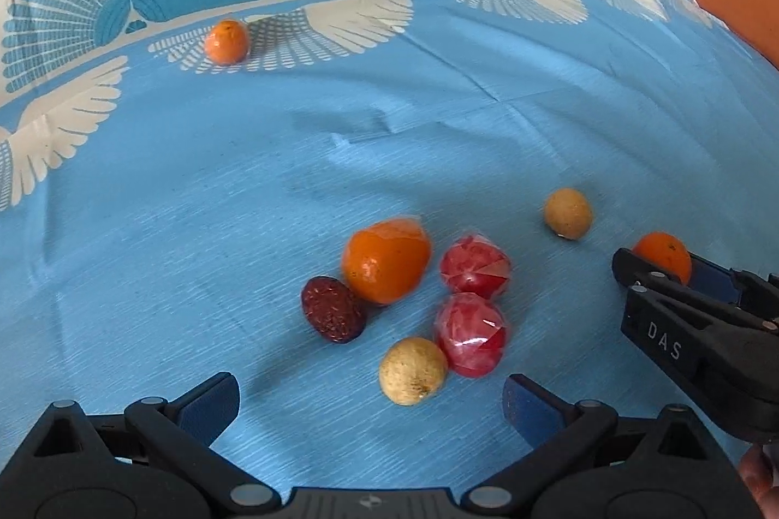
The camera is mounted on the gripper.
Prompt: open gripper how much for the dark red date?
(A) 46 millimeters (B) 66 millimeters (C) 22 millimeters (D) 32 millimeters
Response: C

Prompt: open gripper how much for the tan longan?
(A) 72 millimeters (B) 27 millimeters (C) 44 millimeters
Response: B

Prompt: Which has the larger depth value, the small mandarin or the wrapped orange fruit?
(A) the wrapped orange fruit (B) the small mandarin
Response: B

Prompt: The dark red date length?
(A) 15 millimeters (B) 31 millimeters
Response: B

